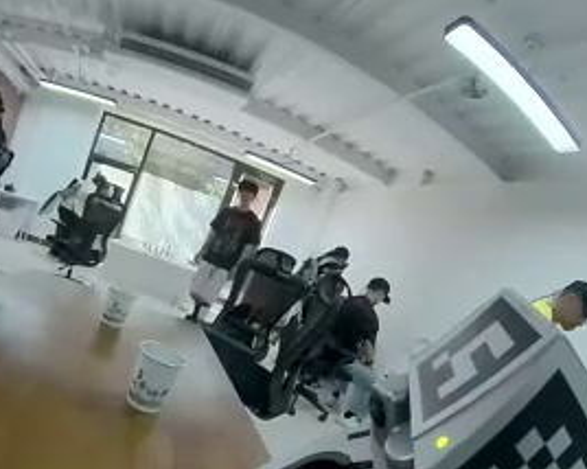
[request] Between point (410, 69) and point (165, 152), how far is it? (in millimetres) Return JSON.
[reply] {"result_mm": 3719}
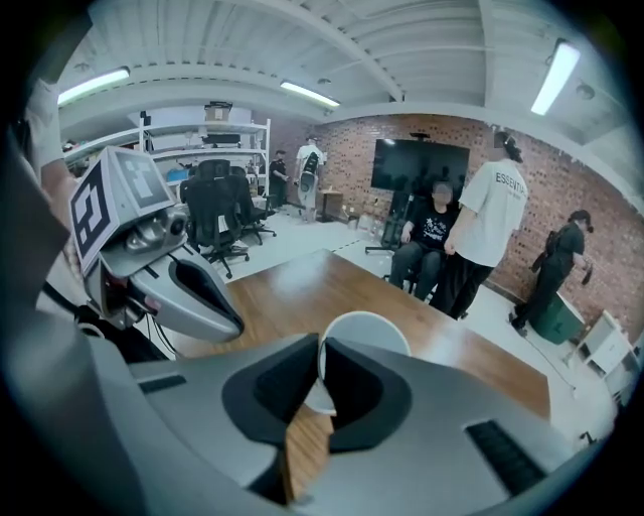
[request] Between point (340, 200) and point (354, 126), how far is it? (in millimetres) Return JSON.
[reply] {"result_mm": 1762}
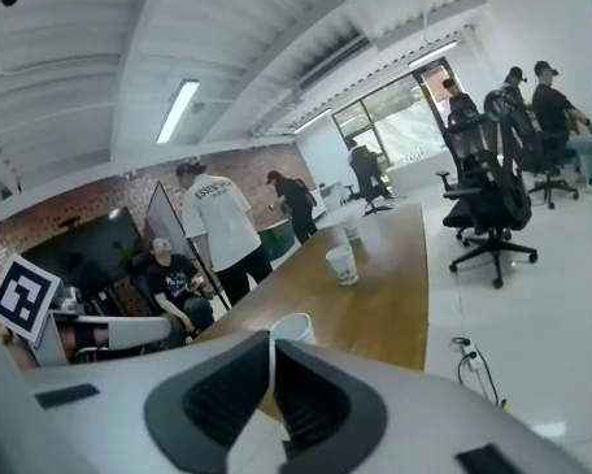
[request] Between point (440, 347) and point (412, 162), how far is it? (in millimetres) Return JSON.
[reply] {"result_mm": 4099}
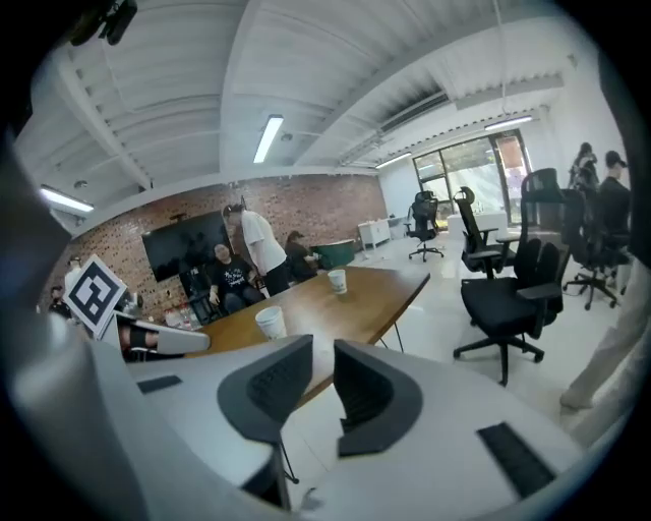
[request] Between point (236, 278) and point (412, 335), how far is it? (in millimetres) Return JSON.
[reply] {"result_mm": 1916}
